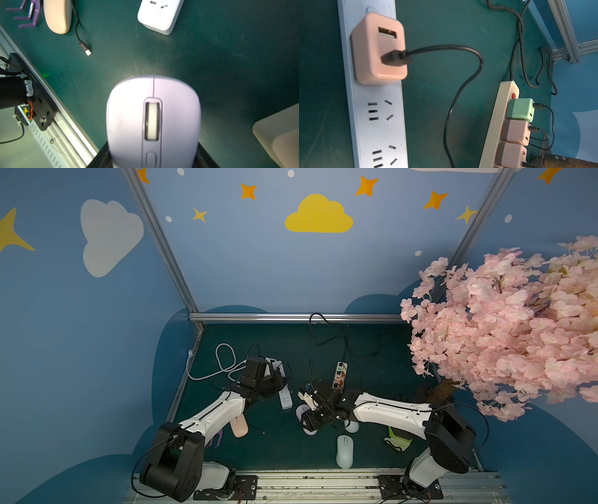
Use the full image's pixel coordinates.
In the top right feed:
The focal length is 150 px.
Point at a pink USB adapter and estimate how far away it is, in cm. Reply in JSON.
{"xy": [378, 48], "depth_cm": 9.8}
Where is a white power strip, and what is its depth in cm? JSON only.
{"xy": [380, 147], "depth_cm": 13.8}
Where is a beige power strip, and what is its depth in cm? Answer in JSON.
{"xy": [492, 147], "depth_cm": 28.7}
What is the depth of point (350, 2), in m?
0.122
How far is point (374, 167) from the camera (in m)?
0.138
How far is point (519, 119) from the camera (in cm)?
28.3
